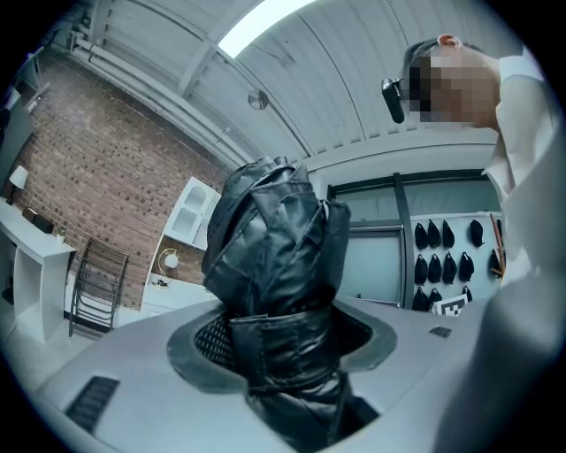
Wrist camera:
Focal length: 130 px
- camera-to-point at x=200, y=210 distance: 1.30 metres.
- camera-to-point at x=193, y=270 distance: 1.46 metres.
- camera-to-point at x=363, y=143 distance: 1.39 metres.
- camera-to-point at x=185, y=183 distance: 1.43 metres.
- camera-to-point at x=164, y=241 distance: 1.23 metres.
